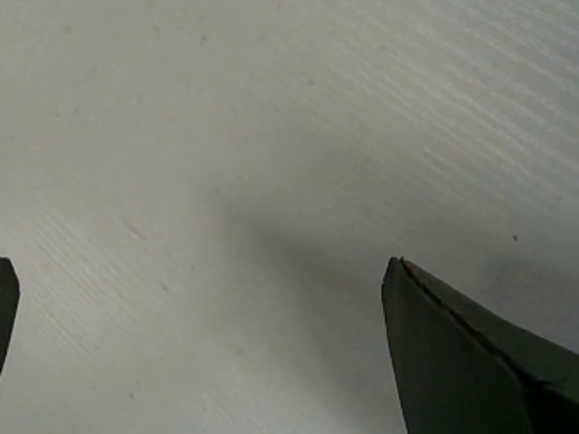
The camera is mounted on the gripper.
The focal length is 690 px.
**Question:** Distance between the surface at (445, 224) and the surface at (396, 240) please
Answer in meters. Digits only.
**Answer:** 0.016

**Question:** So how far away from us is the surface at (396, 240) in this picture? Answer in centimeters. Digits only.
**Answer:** 19.9

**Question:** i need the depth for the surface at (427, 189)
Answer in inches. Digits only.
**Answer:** 7.5

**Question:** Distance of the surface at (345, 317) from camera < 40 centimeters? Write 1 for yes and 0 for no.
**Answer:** 1

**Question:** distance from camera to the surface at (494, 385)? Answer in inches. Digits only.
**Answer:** 3.7

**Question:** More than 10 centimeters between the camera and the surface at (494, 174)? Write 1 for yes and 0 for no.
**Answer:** 1

